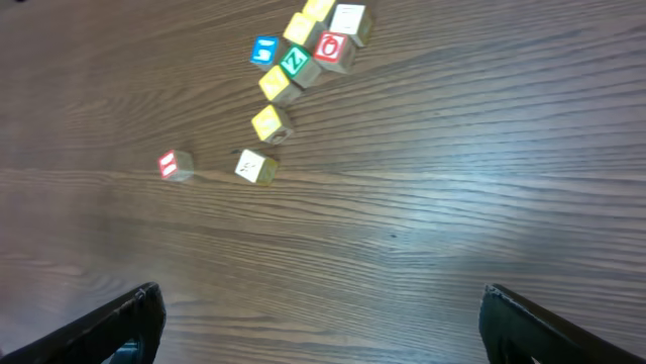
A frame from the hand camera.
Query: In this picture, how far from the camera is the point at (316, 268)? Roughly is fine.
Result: 35 centimetres.
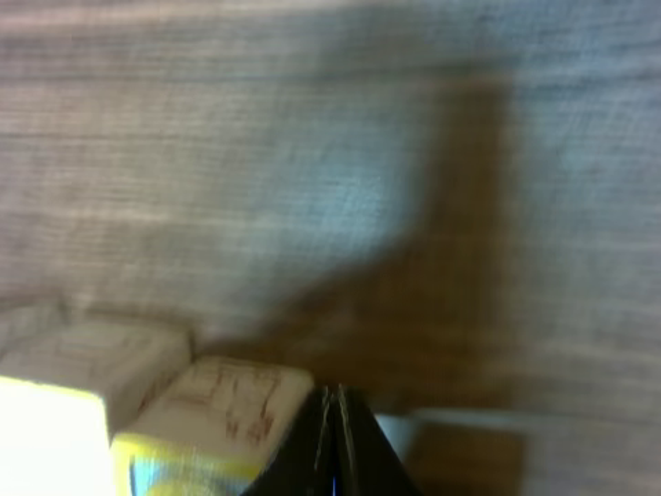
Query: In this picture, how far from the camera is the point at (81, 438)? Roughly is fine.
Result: 8 centimetres.
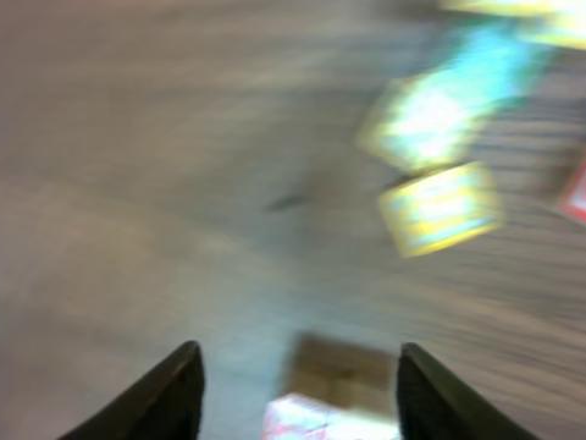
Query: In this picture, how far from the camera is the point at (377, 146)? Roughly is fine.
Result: 19 centimetres.
